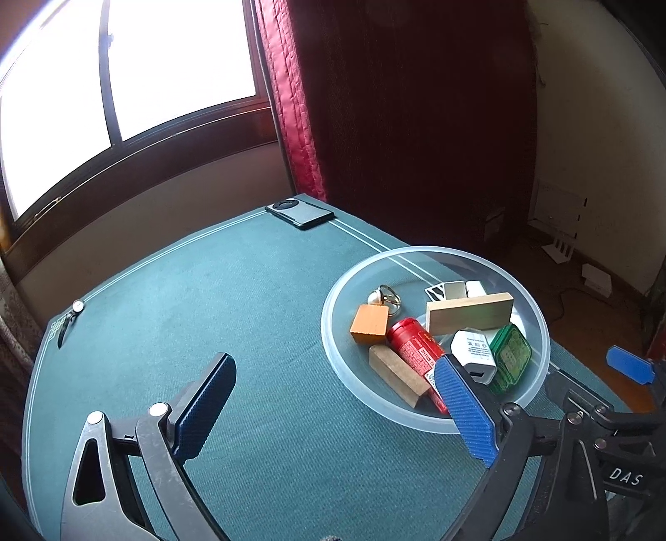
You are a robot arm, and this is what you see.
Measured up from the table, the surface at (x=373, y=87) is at 0.253 metres.
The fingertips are 0.095 metres off the table.
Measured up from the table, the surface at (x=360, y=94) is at 0.232 metres.
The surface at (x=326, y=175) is 0.057 metres above the table.
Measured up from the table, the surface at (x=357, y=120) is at 0.170 metres.
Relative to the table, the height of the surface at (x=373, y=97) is 0.226 metres.
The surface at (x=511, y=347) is 0.033 metres above the table.
